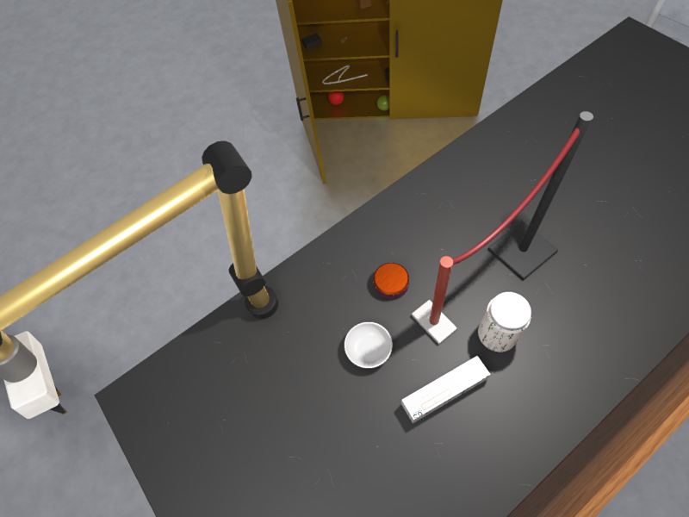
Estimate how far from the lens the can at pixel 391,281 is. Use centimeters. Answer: 113.3 cm.
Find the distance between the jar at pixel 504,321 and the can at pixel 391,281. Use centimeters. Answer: 28.3 cm.
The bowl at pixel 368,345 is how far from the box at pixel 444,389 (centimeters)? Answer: 19.6 cm.
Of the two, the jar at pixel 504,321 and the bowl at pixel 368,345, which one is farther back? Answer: The bowl.
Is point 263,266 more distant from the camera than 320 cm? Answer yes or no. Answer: No.
